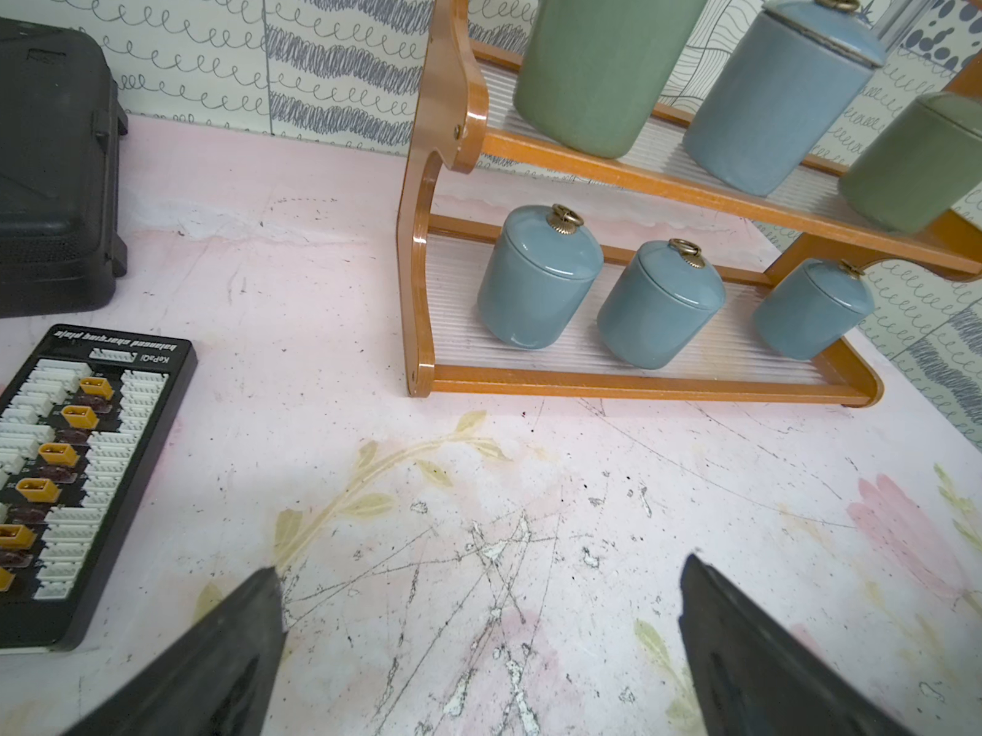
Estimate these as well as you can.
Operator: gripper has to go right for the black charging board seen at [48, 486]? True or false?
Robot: False
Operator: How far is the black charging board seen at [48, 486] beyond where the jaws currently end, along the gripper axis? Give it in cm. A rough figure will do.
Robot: The black charging board seen at [48, 486] is 7 cm ahead.
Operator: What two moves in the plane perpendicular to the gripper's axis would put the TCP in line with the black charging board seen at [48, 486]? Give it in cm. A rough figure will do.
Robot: The alignment correction needed for the black charging board seen at [48, 486] in gripper coordinates is 19 cm left and 4 cm down.
